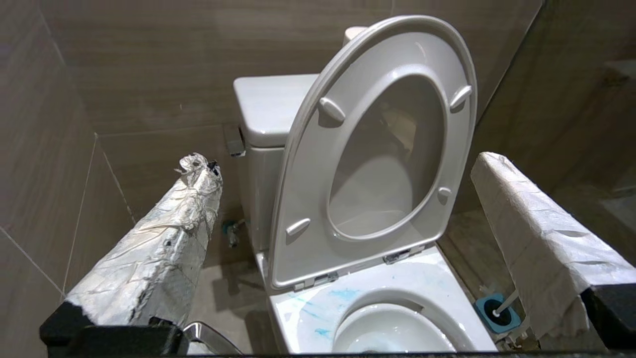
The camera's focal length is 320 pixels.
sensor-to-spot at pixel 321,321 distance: 0.611 meters
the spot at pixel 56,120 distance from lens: 0.491 meters
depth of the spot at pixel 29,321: 0.350 meters
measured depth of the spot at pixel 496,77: 0.853 meters
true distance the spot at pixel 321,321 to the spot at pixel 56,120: 0.554 meters
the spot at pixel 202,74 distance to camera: 0.641 meters
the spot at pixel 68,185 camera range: 0.497 meters
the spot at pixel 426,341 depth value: 0.707 meters
